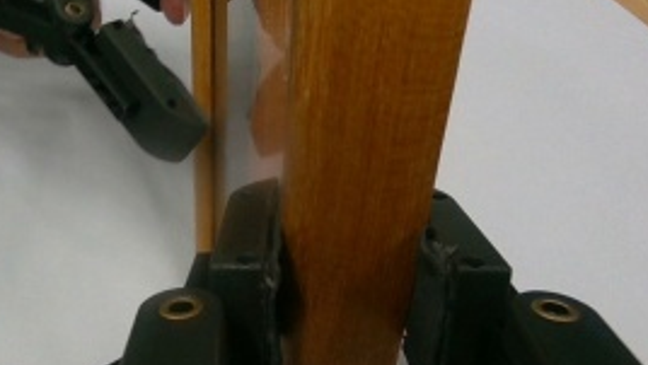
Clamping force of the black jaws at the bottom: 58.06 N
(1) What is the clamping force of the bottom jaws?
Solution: 58.06 N
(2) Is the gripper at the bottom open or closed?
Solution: Closed on an object
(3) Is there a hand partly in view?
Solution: Yes, part of a hand shows at the top left.
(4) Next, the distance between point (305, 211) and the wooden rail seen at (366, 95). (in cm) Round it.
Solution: That's roughly 2 centimeters.
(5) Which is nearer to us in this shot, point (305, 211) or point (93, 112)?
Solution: Point (305, 211), I think.
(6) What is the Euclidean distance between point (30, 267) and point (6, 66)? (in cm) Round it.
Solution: I get 14 centimeters.
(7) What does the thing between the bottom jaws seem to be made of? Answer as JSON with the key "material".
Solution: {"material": "wood"}
